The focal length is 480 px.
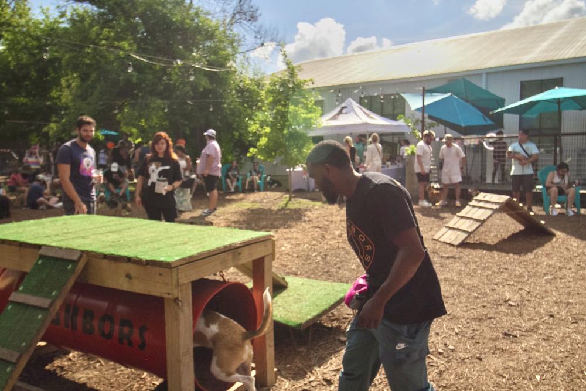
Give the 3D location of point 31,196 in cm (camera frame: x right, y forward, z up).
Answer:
(-733, 1333, -2)

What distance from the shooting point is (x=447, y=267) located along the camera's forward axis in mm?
6629

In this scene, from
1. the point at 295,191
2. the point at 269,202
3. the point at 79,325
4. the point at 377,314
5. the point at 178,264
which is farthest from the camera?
the point at 295,191

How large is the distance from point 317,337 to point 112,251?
2.29 meters

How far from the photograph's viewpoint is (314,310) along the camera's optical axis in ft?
14.2

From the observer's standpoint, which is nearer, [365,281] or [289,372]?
[365,281]

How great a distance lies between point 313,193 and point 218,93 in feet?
16.3

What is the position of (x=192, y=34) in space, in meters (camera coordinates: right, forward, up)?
(-3.69, 17.47, 5.90)

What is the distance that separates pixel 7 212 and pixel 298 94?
8507 millimetres

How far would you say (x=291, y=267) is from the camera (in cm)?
689

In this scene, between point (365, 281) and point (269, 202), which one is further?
point (269, 202)

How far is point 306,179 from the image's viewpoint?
1719 centimetres

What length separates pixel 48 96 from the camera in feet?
75.8

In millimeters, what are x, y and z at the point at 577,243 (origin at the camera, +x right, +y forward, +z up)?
(4749, 7938, -802)

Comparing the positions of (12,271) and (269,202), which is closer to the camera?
(12,271)

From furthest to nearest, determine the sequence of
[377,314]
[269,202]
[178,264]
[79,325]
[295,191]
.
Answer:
[295,191]
[269,202]
[79,325]
[178,264]
[377,314]

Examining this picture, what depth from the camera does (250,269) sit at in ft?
12.9

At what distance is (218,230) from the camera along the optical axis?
362 centimetres

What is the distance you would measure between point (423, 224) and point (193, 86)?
10099 millimetres

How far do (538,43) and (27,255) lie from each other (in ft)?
71.2

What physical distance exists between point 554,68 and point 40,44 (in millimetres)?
21453

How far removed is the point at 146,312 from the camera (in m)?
3.09

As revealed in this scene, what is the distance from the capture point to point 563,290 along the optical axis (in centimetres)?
555
